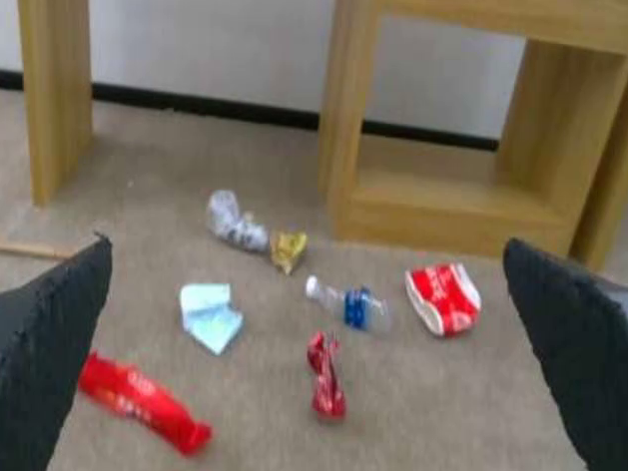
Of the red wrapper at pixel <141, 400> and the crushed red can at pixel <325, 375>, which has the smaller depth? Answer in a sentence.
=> The red wrapper is nearer.
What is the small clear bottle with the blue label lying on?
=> Floor
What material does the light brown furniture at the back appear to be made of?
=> Wood
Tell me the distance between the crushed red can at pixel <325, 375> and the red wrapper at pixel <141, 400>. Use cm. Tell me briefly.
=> Roughly 27.4 cm.
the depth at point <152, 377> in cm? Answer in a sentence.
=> That's 70.4 cm.
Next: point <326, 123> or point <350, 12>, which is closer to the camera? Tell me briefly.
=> Should be point <350, 12>.
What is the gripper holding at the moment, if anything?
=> Nothing at all
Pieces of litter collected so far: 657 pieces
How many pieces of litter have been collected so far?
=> So far, 657 pieces of litter have been collected.
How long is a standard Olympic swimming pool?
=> A standard Olympic swimming pool is 50 metres long.
